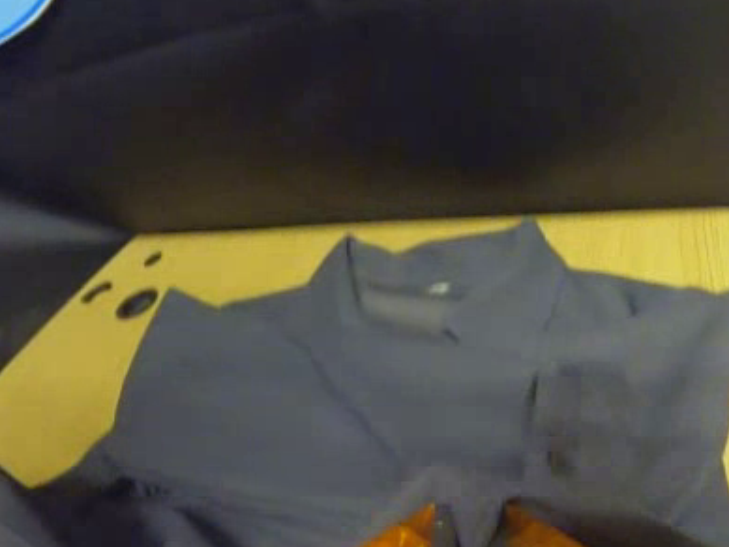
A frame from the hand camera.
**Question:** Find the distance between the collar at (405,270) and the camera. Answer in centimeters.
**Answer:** 49.9

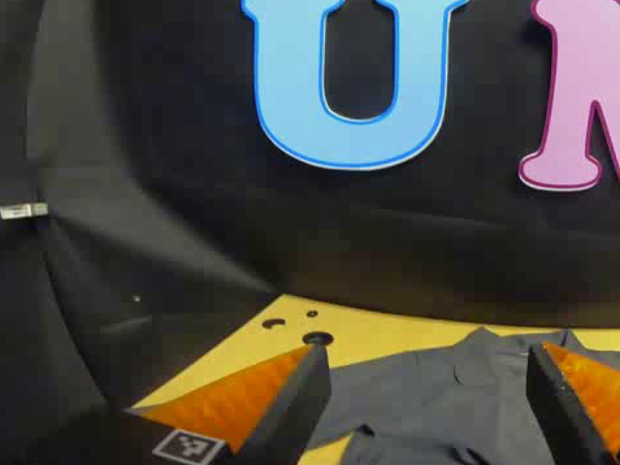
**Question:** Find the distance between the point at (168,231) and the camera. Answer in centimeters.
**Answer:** 82.9

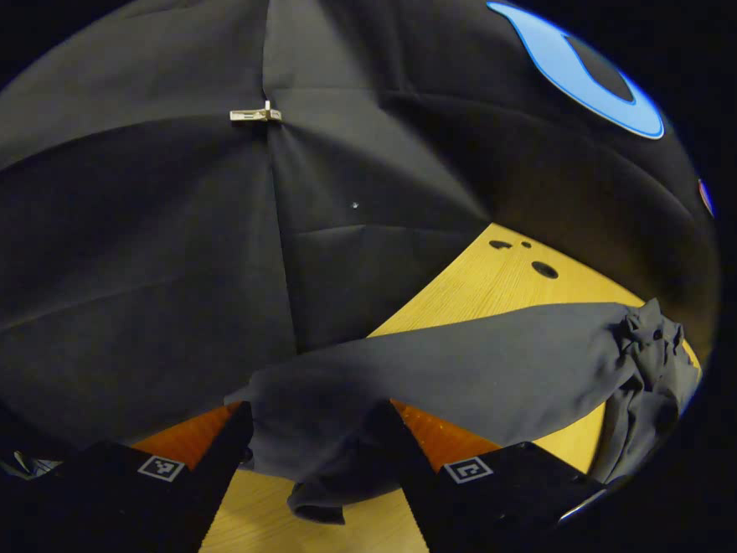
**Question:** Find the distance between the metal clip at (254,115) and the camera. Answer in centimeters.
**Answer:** 37.4

